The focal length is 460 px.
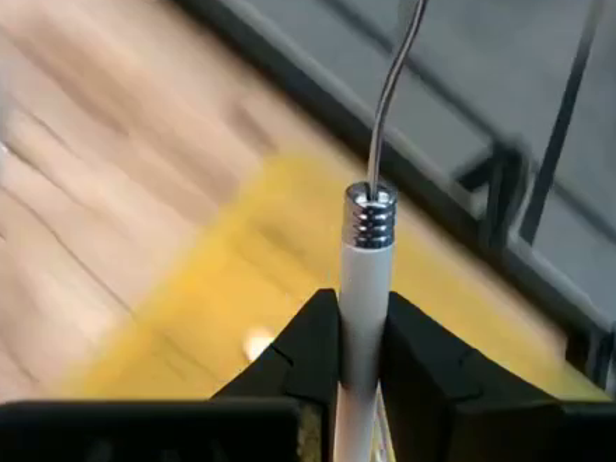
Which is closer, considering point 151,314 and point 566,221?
point 151,314

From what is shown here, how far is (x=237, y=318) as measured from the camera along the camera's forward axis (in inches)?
9.42

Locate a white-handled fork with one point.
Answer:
(367, 282)

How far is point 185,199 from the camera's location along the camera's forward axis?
10.01 inches

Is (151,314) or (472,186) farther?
(472,186)

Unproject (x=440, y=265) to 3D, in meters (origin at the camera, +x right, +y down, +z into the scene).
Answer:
(0.089, 0.023, 0.303)

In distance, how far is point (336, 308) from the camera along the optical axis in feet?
0.306

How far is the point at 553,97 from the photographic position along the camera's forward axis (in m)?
2.064

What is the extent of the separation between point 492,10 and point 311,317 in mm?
2496

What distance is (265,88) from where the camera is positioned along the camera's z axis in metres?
0.309

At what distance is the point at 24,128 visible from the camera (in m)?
0.235

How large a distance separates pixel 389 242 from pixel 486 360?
1.18 inches

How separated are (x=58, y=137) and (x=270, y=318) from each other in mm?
148

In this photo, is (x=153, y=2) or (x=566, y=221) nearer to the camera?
(x=153, y=2)

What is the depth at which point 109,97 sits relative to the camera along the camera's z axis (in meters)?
0.261

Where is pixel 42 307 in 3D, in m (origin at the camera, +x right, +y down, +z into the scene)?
(-0.120, 0.035, 0.206)

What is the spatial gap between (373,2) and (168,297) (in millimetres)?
1758

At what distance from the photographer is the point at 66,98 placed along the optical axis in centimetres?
25.0
